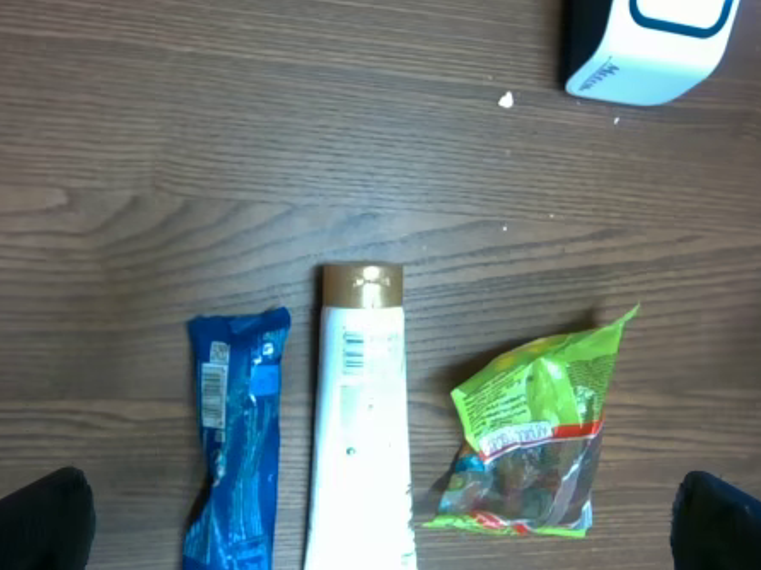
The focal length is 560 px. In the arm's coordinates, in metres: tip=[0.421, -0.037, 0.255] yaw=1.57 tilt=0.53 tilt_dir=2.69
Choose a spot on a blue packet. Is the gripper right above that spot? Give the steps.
Blue packet: at (234, 340)
Spot straight below the gripper: (274, 368)
Error right in the image ≈ -0.022 m
Error up in the image ≈ 0.015 m
Image right, in the arm's axes = (cos(yaw), sin(yaw)) = (cos(1.57), sin(1.57)) = (0.001, 1.000)
Image up, in the arm's axes = (-sin(yaw), cos(yaw)) = (-1.000, 0.001)
Move = error right × image right + error up × image up = -0.022 × (0.001, 1.000) + 0.015 × (-1.000, 0.001) = (-0.015, -0.022) m
Target = tip + move = (0.421, -0.037) + (-0.015, -0.022) = (0.406, -0.059) m
Length of the move = √((-0.015)² + (-0.022)²) = 0.027 m
Lined up (within 0.02 m)? 0.027 ≥ 0.02, so no
